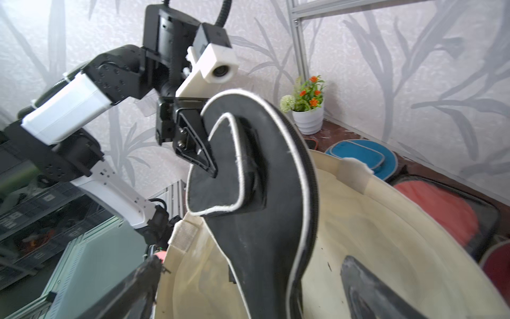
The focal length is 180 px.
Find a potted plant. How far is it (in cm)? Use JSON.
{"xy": [305, 101], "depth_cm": 67.7}
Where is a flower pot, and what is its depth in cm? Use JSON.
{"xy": [309, 118], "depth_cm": 69.4}
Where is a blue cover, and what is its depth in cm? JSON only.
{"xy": [342, 150], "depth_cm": 57.3}
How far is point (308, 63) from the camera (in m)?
0.774
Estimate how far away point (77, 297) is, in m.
0.597
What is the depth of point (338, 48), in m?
0.602
